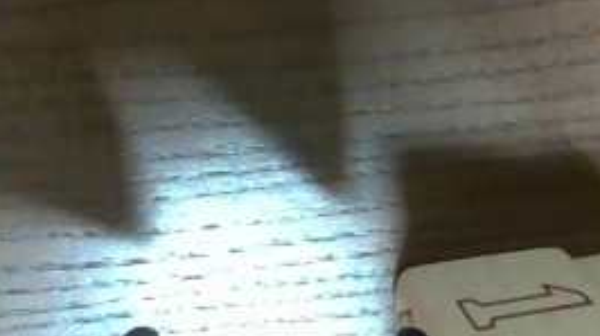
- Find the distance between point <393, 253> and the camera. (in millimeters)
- 121 mm
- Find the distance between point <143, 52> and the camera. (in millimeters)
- 101 mm
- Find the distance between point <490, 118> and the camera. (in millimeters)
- 115 mm
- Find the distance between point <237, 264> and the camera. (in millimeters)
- 117 mm
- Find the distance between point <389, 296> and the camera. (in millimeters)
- 125 mm
